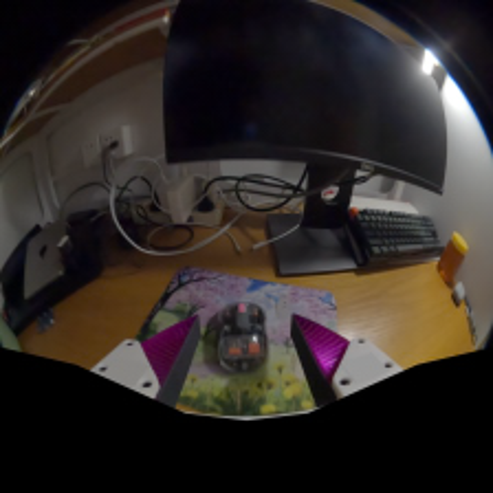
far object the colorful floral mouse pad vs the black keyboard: black keyboard
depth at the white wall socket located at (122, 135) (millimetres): 352
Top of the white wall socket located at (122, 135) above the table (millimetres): 249
